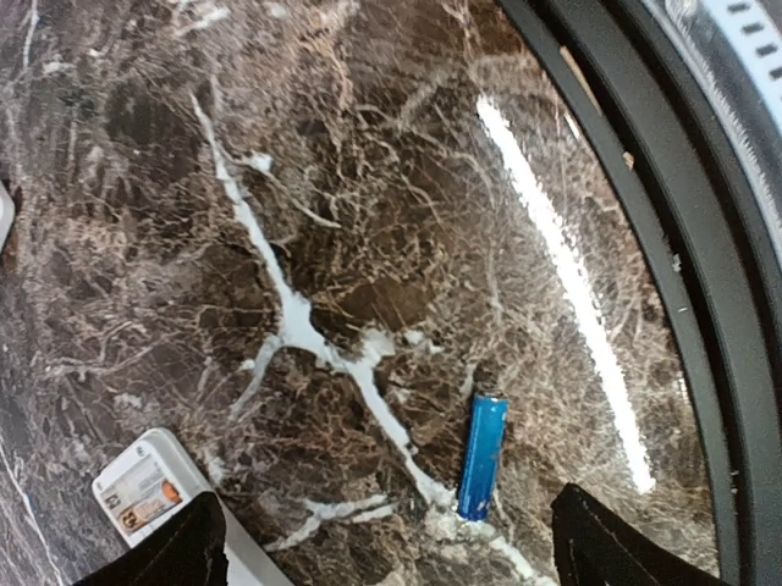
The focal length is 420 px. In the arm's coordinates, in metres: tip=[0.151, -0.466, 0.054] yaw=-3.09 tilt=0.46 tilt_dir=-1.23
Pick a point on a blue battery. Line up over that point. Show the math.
Blue battery: pixel (490, 412)
Where the gripper would land: (406, 461)
Gap right in the image ≈ 0.027 m
Gap up in the image ≈ 0.018 m
Image right, in the arm's axes = (cos(yaw), sin(yaw)) = (cos(-3.09), sin(-3.09)) = (-0.999, -0.052)
Image up, in the arm's axes = (-sin(yaw), cos(yaw)) = (0.052, -0.999)
Move = gap right × image right + gap up × image up = 0.027 × (-0.999, -0.052) + 0.018 × (0.052, -0.999) = (-0.026, -0.019) m
Goal = tip + move = (0.151, -0.466) + (-0.026, -0.019) = (0.125, -0.485) m
Distance to move = √((-0.026)² + (-0.019)²) = 0.032 m
Lined up to begin with (within 0.02 m)? 0.032 ≥ 0.02, so no
